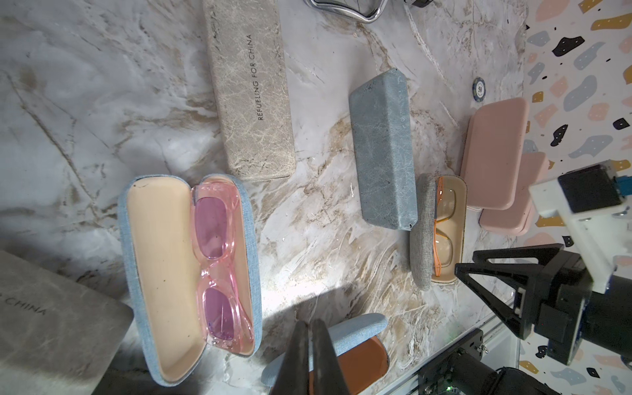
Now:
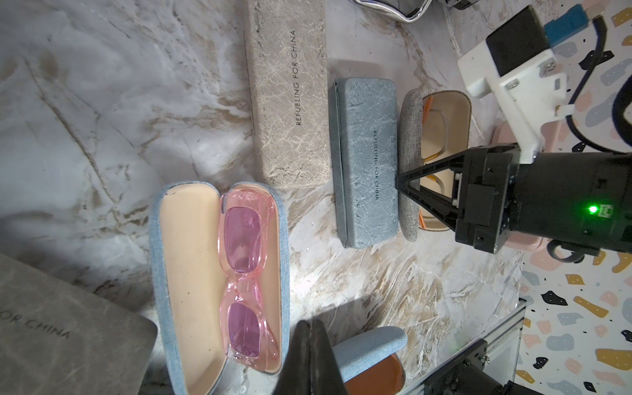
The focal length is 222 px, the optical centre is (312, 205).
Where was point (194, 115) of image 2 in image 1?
[164, 117]
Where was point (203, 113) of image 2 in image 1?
[173, 115]
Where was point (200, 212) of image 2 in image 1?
[171, 204]
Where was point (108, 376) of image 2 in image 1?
[80, 348]
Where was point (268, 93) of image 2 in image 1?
[228, 92]
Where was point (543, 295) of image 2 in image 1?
hidden
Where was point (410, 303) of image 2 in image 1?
[395, 292]
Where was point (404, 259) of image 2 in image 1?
[384, 247]
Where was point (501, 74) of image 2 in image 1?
moved
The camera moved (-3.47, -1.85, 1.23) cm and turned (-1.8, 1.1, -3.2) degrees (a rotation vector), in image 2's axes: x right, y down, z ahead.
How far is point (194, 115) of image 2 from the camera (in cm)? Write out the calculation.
Same point in image 1: (164, 117)
Lens distortion: small
Corrected for the turn = (164, 117) rotated by (1.8, -1.1, 3.2) degrees = (161, 99)
Shift in x = 161 − 194 = -33 px
Pixels from centre = 161 − 312 = -151 px
Depth = (focal length × move right − pixels from centre × move ahead) / shift = (222 × (-3.47) − (-151) × 1.23) / (-33) = (-770.34 − (-185.73)) / (-33) = -584.61 / (-33) = 17.7 cm
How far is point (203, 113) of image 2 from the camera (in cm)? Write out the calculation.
Same point in image 1: (173, 115)
Lens distortion: small, but non-square pixels can throw off triangulation
Depth ≈ 18.1 cm
